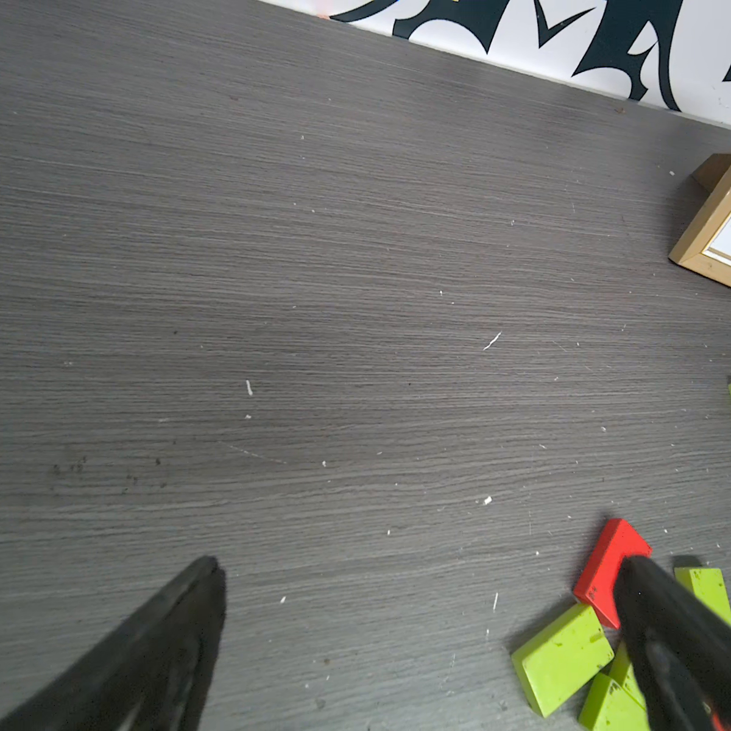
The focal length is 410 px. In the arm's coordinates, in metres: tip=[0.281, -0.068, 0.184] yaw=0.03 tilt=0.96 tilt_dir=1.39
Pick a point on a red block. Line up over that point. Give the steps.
Red block: at (619, 541)
Spot straight below the gripper: (333, 571)
Gap right in the image ~ 0.195 m
Gap up in the image ~ 0.016 m
Image right, in the arm's axes = (cos(yaw), sin(yaw)) = (cos(0.03), sin(0.03)) = (1.000, 0.030)
Image up, in the arm's axes = (-sin(yaw), cos(yaw)) = (-0.030, 1.000)
Move = gap right * image right + gap up * image up = 0.195 * (1.000, 0.030) + 0.016 * (-0.030, 1.000) = (0.195, 0.022) m
Goal = tip + move = (0.281, -0.068) + (0.195, 0.022) = (0.476, -0.046) m
Length of the move = sqrt(0.195**2 + 0.022**2) = 0.196 m
Lined up before the move (within 0.02 m)? 0.196 >= 0.02, so no
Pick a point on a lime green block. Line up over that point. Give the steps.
Lime green block: at (567, 653)
Spot straight below the gripper: (333, 571)
Gap right in the image ~ 0.143 m
Gap up in the image ~ -0.042 m
Image right, in the arm's axes = (cos(yaw), sin(yaw)) = (cos(0.03), sin(0.03)) = (1.000, 0.030)
Image up, in the arm's axes = (-sin(yaw), cos(yaw)) = (-0.030, 1.000)
Move = gap right * image right + gap up * image up = 0.143 * (1.000, 0.030) + (-0.042) * (-0.030, 1.000) = (0.144, -0.038) m
Goal = tip + move = (0.281, -0.068) + (0.144, -0.038) = (0.425, -0.106) m
Length of the move = sqrt(0.144**2 + (-0.038)**2) = 0.149 m
Lined up before the move (within 0.02 m)? 0.149 >= 0.02, so no
